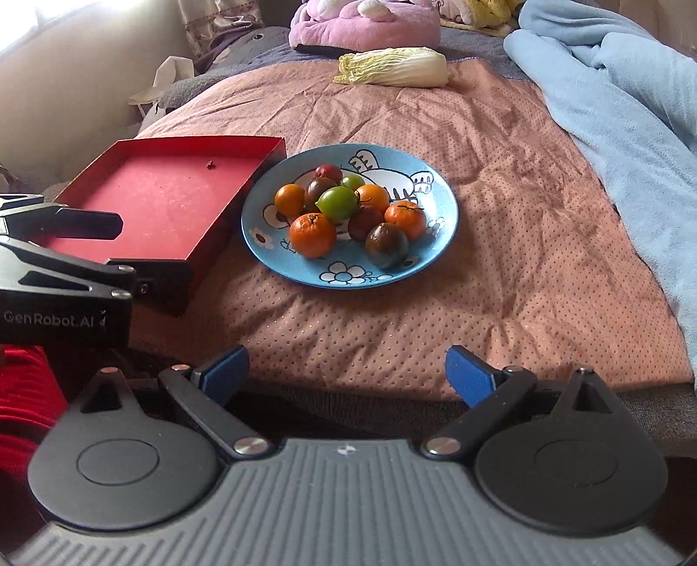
(1) Teleop here, how wide is the dark fruit at pixel x=386, y=242 so I can set the jaws? Use a full sentence.
Solution: To fit around the dark fruit at pixel x=386, y=242, the fingers should spread 3.5 centimetres.
(2) Any idea how wide the green fruit at pixel x=337, y=203 is? Use a full sentence.
Solution: Edge to edge, the green fruit at pixel x=337, y=203 spans 3.1 centimetres.
(3) Any idea how far the dark fruit at pixel x=386, y=242 is from the blue cartoon plate at pixel x=405, y=175? Use a full sentence.
Solution: The straight-line distance between the dark fruit at pixel x=386, y=242 and the blue cartoon plate at pixel x=405, y=175 is 12.3 centimetres.
